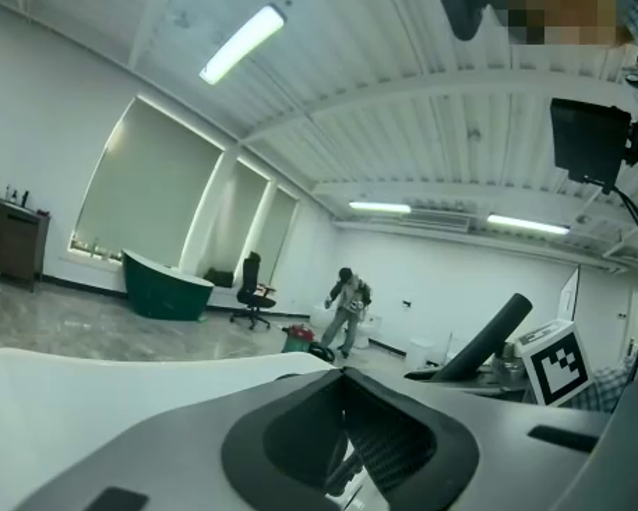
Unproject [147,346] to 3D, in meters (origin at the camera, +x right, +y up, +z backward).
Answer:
(-1.744, -0.903, -1.702)

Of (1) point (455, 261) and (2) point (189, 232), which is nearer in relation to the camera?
(2) point (189, 232)

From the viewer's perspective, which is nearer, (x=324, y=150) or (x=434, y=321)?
(x=324, y=150)

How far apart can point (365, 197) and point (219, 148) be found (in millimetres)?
2996

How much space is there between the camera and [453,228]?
12.143ft

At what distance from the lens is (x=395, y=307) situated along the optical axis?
4.636 metres

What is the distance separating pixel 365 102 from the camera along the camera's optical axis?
188.4 cm

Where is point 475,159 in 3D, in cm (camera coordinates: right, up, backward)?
(206.2, 130.1, -225.6)

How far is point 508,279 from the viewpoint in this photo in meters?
3.325

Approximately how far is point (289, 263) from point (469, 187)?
3.904m

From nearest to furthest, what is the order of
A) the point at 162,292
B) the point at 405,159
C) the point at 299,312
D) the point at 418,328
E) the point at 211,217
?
the point at 162,292 < the point at 405,159 < the point at 211,217 < the point at 418,328 < the point at 299,312

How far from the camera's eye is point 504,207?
2847 mm

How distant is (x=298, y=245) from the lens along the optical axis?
16.480 ft

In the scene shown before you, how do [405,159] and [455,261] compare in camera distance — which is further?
[455,261]

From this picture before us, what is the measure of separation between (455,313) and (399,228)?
223.8 cm

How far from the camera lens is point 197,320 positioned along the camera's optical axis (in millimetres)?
2852

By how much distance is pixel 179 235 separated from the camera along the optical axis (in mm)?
3233

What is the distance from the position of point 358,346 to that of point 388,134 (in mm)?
4004

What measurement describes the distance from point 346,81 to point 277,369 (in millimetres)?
2749

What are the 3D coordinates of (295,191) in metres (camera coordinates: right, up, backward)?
(-0.561, 1.488, -4.811)

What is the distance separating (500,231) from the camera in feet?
11.925

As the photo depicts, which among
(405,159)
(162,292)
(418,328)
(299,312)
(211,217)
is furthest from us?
(299,312)

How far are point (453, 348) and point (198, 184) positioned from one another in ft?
18.683
